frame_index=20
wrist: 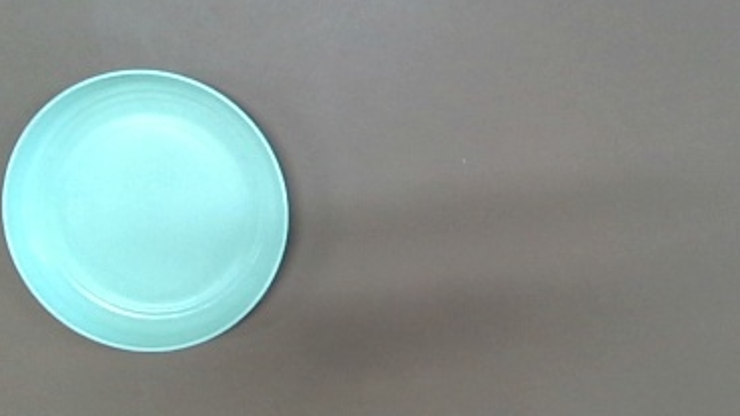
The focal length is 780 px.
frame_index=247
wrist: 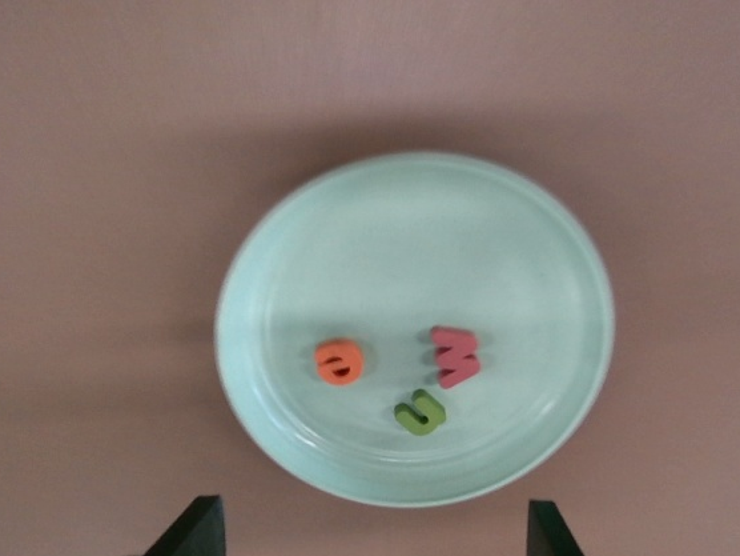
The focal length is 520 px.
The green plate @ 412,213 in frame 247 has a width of 0.201 meters.
